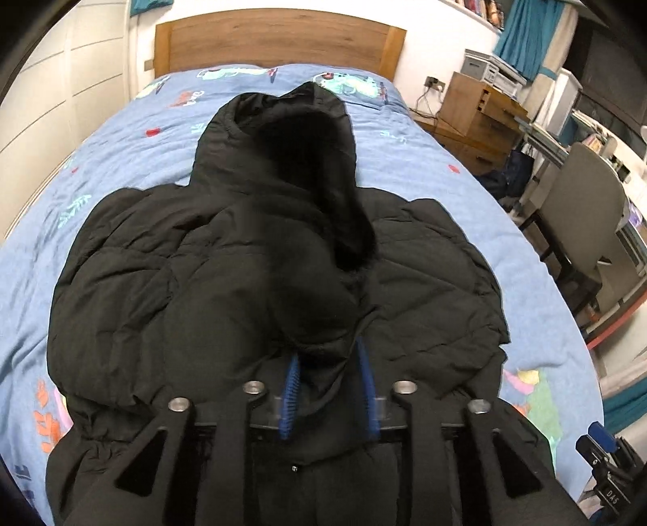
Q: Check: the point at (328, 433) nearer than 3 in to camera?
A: No.
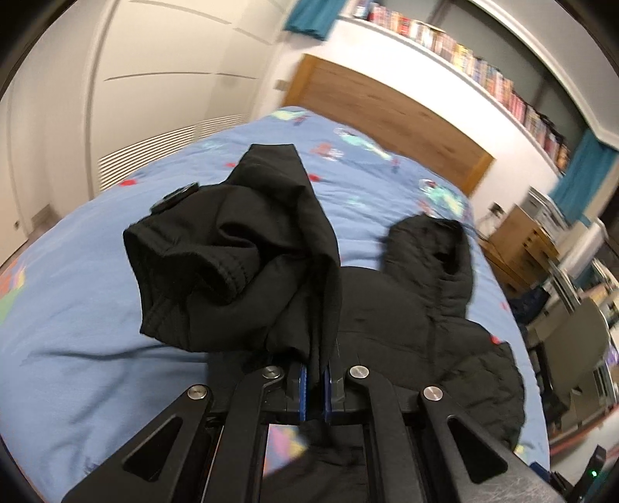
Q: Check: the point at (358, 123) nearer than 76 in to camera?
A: Yes.
